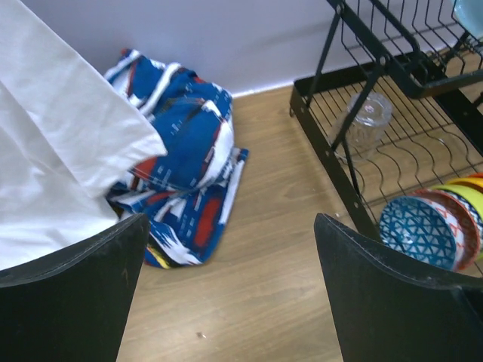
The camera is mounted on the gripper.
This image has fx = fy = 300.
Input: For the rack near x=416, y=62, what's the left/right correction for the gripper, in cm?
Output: 17.2 cm right
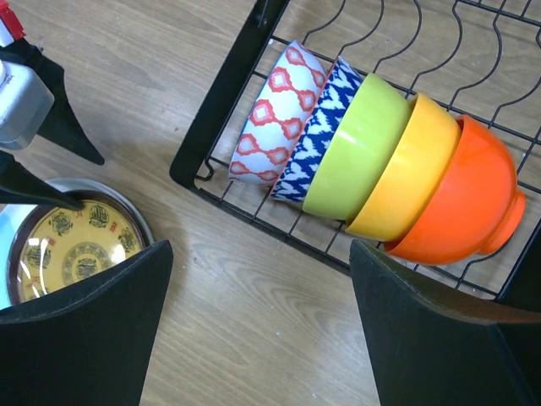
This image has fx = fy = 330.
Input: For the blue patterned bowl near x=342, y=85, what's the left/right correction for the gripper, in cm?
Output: 5.0 cm right
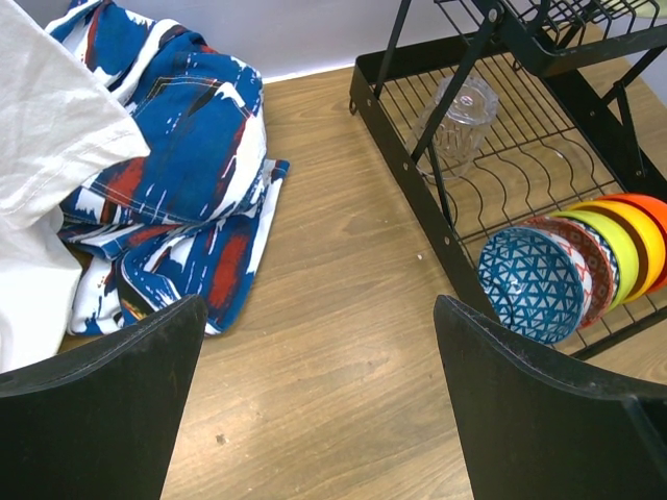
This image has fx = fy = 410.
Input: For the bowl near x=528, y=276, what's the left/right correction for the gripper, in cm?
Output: 20.0 cm right
